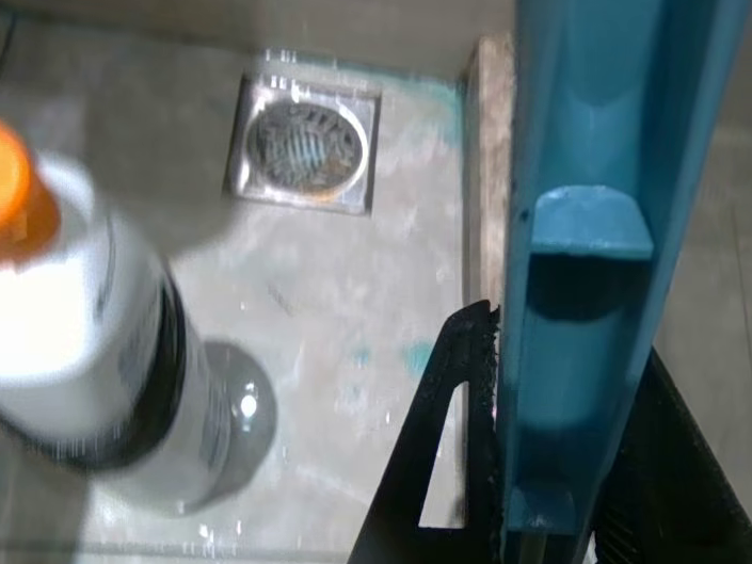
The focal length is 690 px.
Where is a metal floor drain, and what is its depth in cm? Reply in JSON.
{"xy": [302, 155], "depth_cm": 47.3}
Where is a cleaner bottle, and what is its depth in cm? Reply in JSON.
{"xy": [65, 338], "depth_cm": 19.5}
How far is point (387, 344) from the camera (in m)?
0.444
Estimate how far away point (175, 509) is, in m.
0.376
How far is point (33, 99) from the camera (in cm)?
44.4
